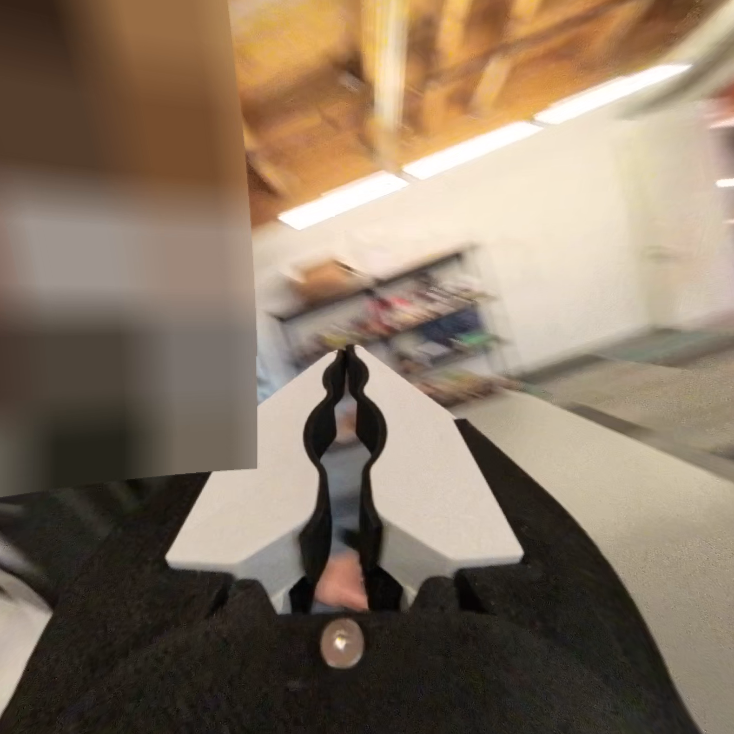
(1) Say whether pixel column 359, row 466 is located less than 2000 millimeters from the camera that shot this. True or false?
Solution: False.
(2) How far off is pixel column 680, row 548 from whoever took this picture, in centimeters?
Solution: About 61.5 centimeters.
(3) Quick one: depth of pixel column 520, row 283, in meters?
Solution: About 4.752 meters.
